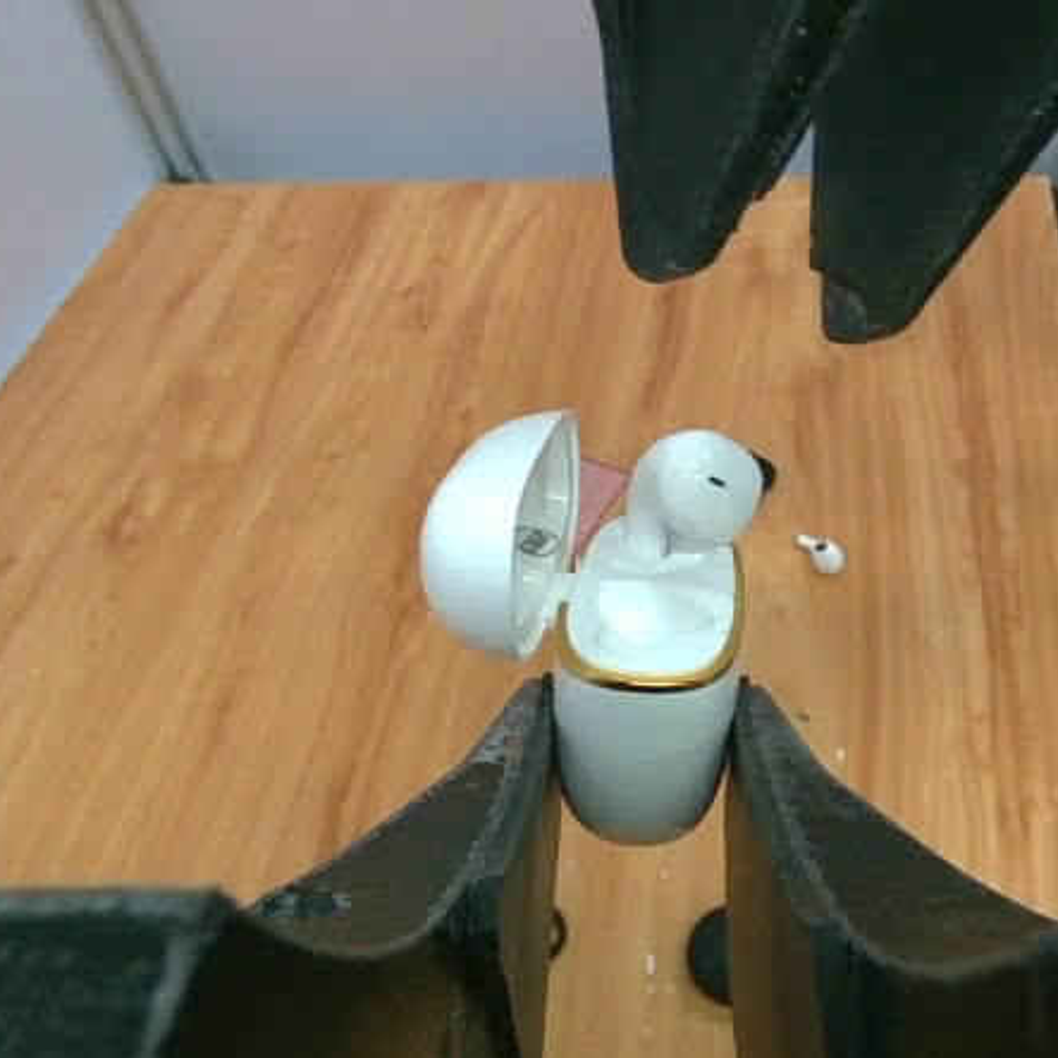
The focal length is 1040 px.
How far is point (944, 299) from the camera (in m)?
0.67
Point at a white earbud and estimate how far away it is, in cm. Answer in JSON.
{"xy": [698, 478], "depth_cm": 11.5}
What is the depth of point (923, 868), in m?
0.09
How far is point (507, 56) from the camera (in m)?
0.78
